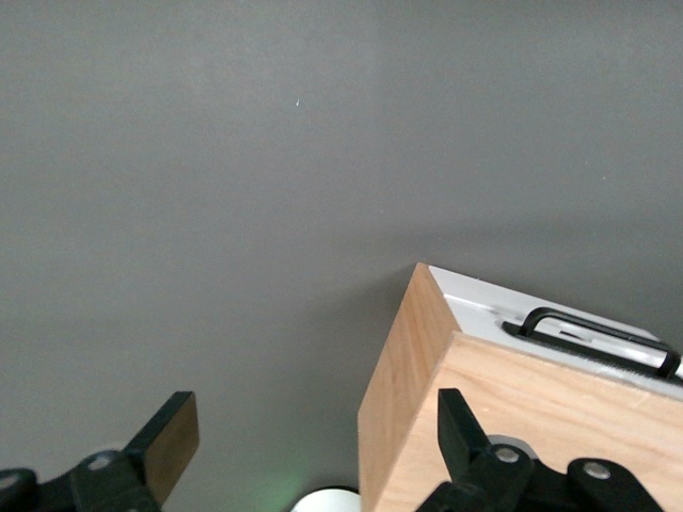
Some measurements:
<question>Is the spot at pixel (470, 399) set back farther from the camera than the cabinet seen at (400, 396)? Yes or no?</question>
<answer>No</answer>
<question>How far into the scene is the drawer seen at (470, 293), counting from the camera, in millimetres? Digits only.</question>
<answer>476</answer>
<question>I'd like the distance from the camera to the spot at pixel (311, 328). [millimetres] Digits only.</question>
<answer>589</answer>
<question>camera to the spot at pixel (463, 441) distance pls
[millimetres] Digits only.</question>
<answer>116</answer>
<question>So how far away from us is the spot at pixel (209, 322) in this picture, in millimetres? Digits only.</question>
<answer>589</answer>
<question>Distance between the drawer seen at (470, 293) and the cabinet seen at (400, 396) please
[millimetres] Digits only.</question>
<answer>140</answer>
